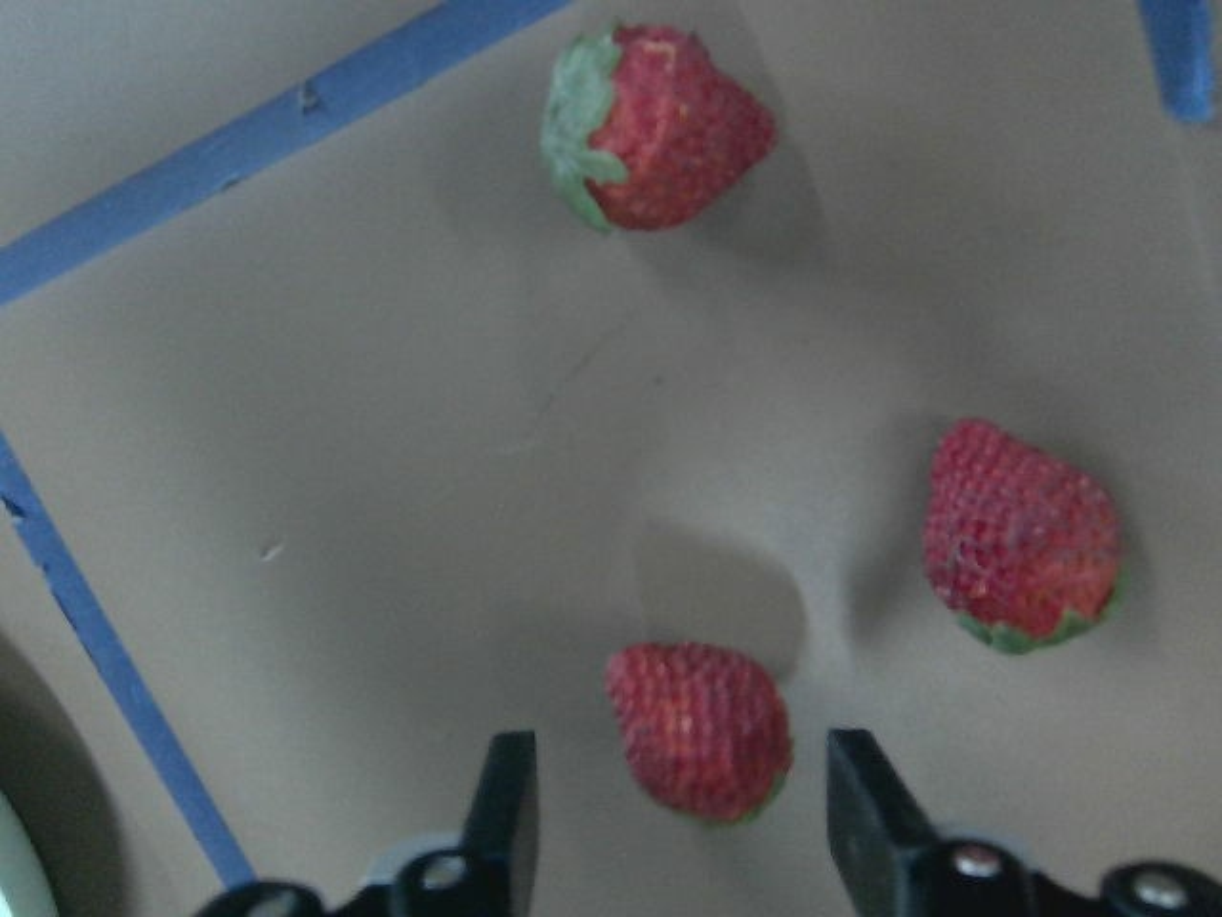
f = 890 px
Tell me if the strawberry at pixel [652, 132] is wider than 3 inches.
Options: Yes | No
No
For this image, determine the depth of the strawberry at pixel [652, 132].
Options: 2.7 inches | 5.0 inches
5.0 inches
